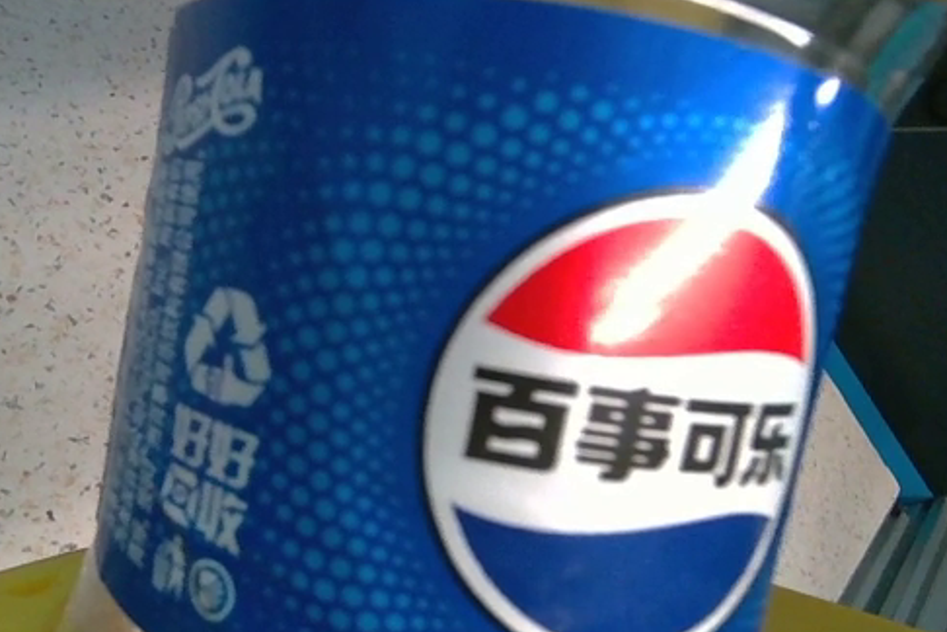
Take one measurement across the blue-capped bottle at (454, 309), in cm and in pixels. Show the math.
Real size ≈ 5.6 cm
Opposite edges: (143, 255), (814, 372)
Apparent size = √((814 − 143)² + (372 − 255)²) = 681 px
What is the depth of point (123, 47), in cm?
33.5
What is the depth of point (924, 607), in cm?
50.4
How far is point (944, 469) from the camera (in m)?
0.596
